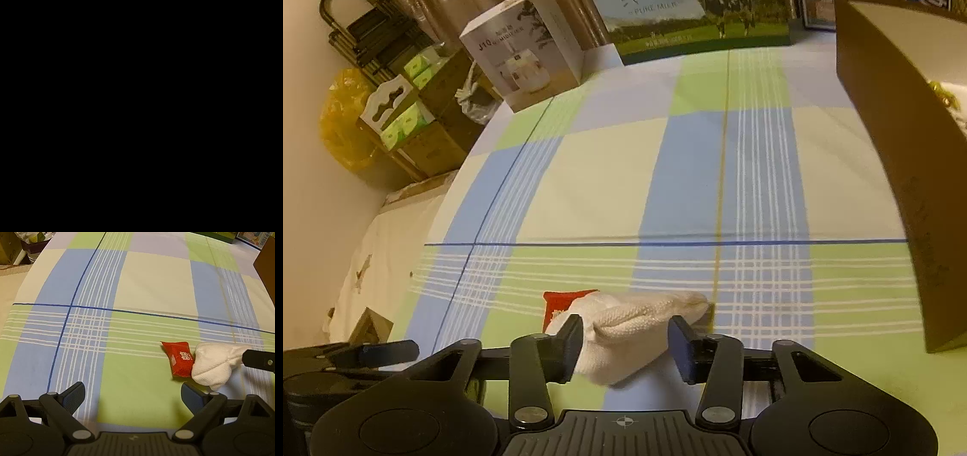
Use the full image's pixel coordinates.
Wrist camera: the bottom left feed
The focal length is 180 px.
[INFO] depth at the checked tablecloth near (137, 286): 30.8cm
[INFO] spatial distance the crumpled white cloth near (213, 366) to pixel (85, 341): 17.8cm
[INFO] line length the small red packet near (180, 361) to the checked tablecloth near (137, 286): 16.3cm
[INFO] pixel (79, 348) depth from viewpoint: 24.5cm
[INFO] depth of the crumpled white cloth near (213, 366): 19.5cm
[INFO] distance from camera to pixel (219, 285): 33.6cm
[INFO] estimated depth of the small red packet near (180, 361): 21.9cm
